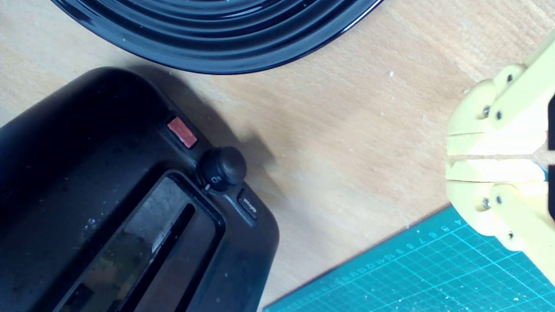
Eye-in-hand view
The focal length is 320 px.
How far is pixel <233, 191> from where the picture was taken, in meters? Approximately 0.279 m
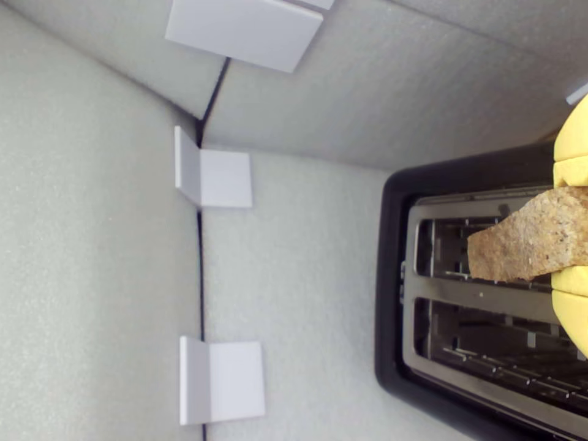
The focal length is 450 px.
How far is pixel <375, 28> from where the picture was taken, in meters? Approximately 0.432 m
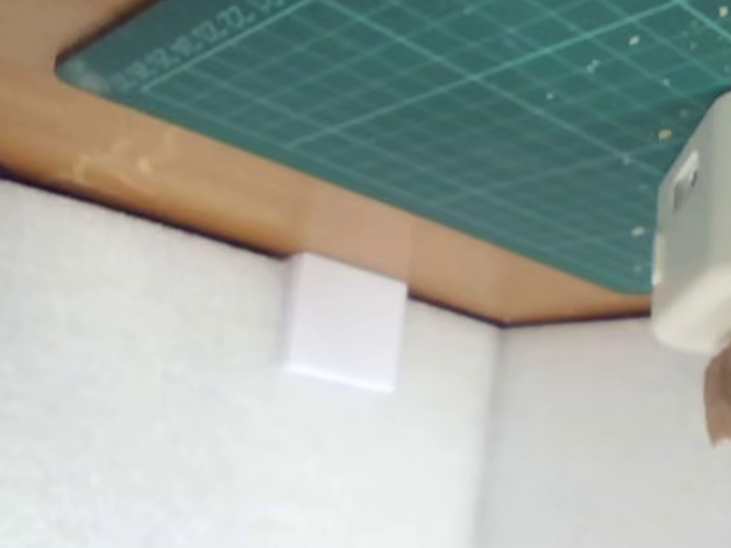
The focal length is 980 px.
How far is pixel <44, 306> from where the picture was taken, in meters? Approximately 0.455 m
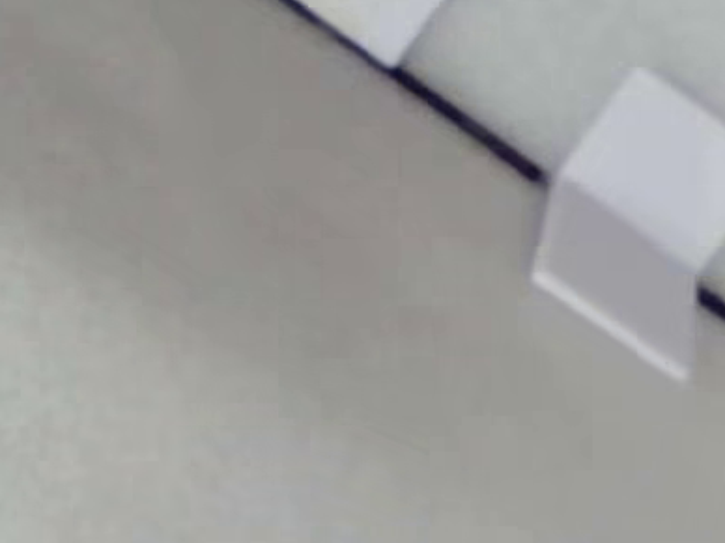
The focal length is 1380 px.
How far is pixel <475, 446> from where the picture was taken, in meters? Approximately 0.453 m
